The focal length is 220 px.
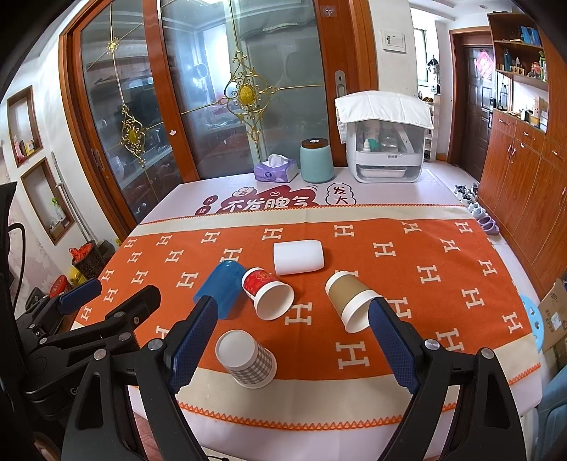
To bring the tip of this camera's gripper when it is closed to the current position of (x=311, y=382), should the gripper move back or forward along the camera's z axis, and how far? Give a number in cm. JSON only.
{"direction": "forward", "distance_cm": 14.8}

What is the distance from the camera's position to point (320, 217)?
22.95 inches

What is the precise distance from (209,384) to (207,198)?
660mm

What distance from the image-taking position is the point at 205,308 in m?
0.102

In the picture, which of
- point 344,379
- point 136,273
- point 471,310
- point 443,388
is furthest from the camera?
point 136,273

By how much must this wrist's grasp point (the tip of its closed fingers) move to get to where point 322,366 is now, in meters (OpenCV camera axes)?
(0.045, 0.153, 0.167)

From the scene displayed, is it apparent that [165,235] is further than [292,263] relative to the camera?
Yes

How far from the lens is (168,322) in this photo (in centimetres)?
38.1

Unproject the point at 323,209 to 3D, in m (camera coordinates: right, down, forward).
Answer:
(0.087, -0.099, 0.615)

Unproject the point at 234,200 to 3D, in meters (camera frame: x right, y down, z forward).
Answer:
(-0.204, -0.151, 0.729)

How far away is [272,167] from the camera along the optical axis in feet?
2.535

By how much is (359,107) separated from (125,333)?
2.288 feet

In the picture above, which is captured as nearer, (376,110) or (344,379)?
(344,379)

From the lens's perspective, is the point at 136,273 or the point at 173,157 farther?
the point at 173,157

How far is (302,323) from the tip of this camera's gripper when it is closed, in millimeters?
253

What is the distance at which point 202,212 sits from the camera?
696mm

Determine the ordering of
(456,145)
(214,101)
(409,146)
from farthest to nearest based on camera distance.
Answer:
1. (456,145)
2. (214,101)
3. (409,146)

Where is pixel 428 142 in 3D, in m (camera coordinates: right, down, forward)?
(2.158, -1.607, 2.682)

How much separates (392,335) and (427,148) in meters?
3.725

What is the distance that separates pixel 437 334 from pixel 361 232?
30.3cm

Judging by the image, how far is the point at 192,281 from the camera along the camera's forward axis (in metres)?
0.464

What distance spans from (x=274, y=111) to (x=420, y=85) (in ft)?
10.824

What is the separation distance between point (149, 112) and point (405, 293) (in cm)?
127.3

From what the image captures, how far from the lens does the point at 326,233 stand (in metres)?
0.533

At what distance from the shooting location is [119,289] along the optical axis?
0.463 meters

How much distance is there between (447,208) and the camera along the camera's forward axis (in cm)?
54.9

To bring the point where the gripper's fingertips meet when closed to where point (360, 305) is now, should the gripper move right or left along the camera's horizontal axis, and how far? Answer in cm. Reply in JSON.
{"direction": "right", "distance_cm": 9.7}
